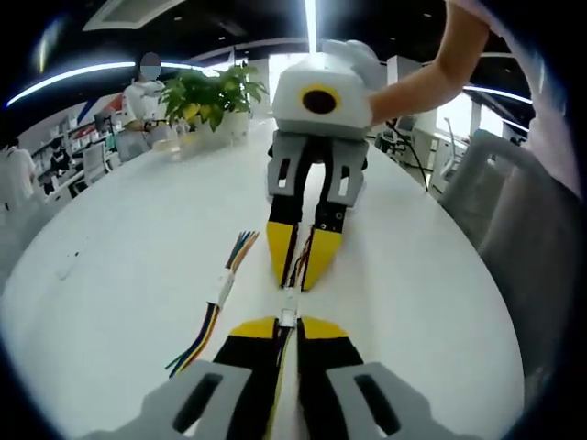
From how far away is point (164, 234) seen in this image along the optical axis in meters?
0.20

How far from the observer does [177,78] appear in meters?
0.42

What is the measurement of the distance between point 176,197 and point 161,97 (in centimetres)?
50.5

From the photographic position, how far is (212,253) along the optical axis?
179mm

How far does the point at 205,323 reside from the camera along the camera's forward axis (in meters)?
0.11

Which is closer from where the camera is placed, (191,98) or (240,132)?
(191,98)

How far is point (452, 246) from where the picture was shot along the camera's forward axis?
0.578 feet

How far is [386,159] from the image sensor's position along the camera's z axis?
0.45 meters

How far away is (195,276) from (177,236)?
0.08 m

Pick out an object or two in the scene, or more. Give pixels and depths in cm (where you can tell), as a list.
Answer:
- spare cable (218, 302)
- glossy white oval counter (119, 247)
- leafy potted plant (213, 94): 45.9 cm
- white JST connector (287, 306): 13.1 cm

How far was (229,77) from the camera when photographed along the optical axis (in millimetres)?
447

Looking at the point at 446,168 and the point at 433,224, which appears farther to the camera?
the point at 446,168

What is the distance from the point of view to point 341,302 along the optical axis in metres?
0.13

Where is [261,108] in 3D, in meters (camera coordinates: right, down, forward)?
(-0.812, -3.178, 4.494)

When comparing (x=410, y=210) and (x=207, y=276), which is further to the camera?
(x=410, y=210)

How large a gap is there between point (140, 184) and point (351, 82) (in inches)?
19.54

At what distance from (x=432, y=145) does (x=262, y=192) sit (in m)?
3.85

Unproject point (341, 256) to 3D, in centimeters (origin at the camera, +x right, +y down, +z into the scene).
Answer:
(4.6, 2.7, 17.4)
